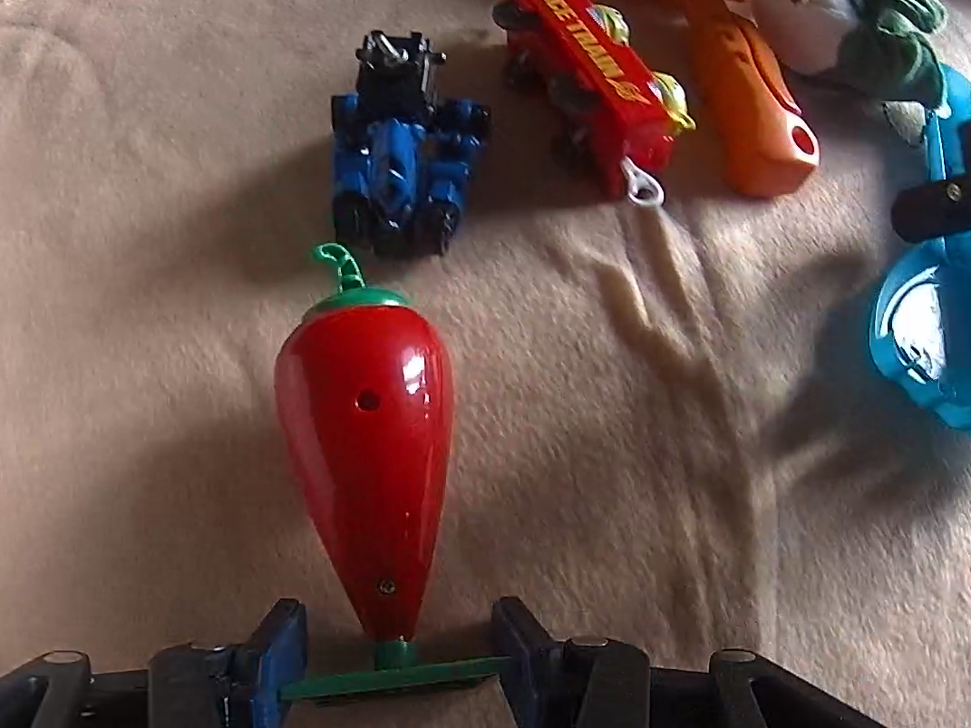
(1) Tell me the width of the red pepper in the real world.
Solution: 3.3 centimetres
(2) Say which is nearer to the lens: the beige cloth seen at x=87, y=160 or the red pepper.
Solution: the red pepper
(3) What is the longest dimension of the red pepper?
Solution: 7.5 centimetres
